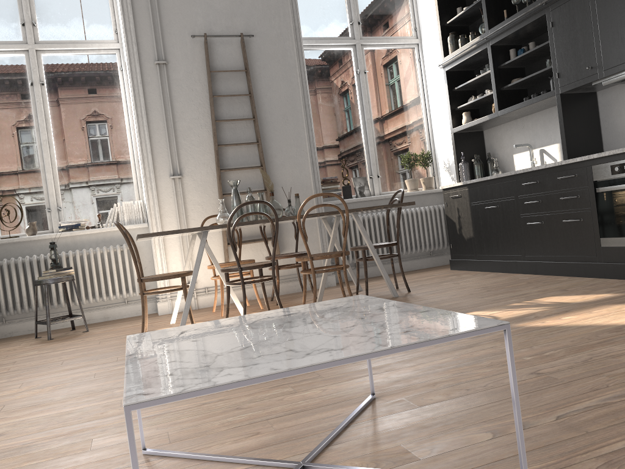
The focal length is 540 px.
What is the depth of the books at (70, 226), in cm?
549.0
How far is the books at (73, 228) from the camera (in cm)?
549.1
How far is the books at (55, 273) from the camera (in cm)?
494.0
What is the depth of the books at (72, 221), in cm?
550.4
